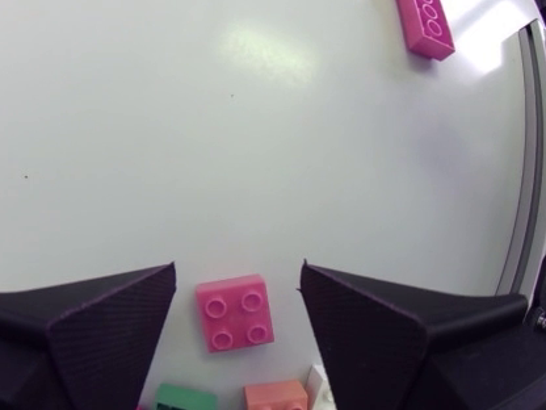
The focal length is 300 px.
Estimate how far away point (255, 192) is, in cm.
15.1
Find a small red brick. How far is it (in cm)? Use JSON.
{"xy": [235, 313], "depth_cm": 12.5}
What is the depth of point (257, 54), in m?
0.16
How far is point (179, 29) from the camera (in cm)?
15.7
